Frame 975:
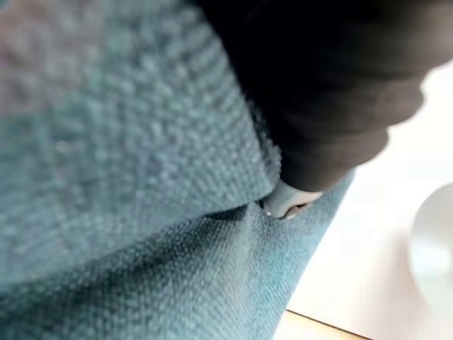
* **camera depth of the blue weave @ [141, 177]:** 5.7 cm
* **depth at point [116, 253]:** 7.0 cm
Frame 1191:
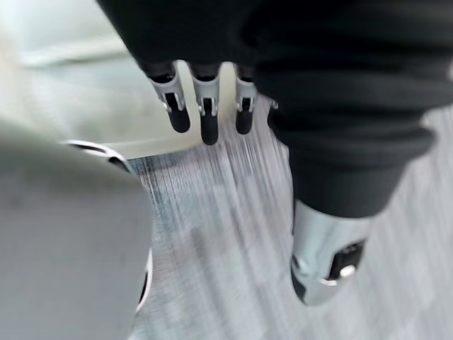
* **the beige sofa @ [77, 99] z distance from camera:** 24.0 cm
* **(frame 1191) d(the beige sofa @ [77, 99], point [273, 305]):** 64.6 cm
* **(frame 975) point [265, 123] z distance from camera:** 6.8 cm
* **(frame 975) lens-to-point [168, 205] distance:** 6.8 cm
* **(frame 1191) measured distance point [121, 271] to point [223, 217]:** 44.4 cm
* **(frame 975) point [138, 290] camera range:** 6.9 cm
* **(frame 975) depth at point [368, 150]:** 6.3 cm
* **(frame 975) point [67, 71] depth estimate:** 4.1 cm
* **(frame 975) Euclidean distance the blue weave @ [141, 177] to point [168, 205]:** 1.4 cm
